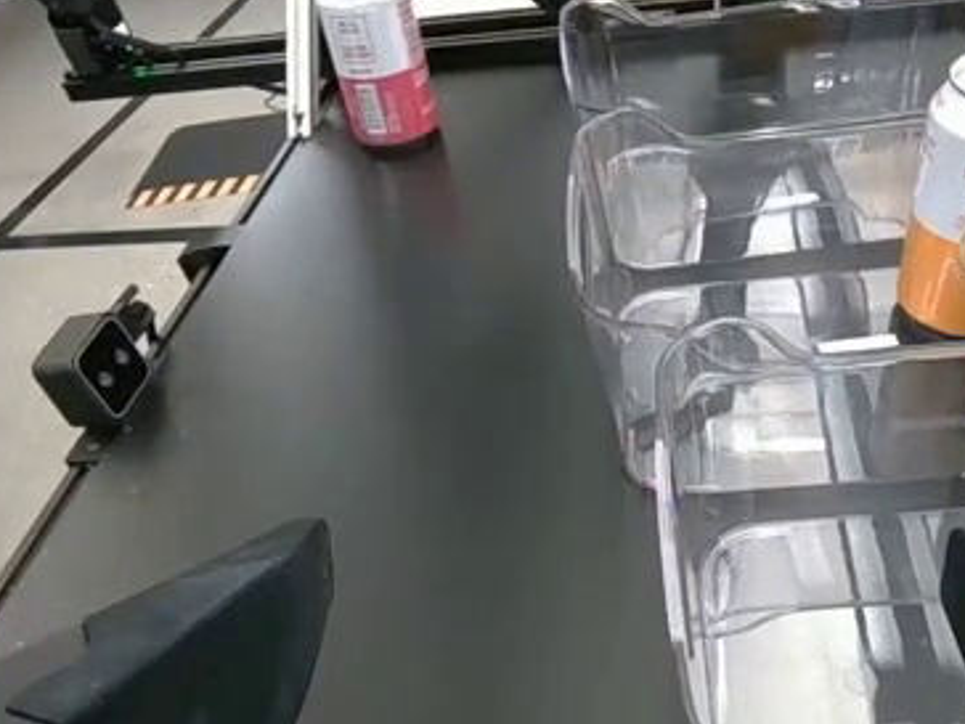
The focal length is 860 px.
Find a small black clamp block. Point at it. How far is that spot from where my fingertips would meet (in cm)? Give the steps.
Where the fingertips would meet: pixel (642, 548), depth ≈ 10.9 cm
Small black clamp block: pixel (94, 369), depth ≈ 44.3 cm
Forward = object depth - fingertip depth = 44.3 - 10.9 = 33.4 cm
Right of the fingertips ≈ -25.1 cm
Down from the fingertips ≈ -3.5 cm
Straight-line distance = √(forward² + right² + down²) = √(33.4² + (-25.1)² + (-3.5)²) = 41.9 cm
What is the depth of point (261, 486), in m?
0.418
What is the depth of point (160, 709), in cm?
6.9
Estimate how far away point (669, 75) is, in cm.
65.9
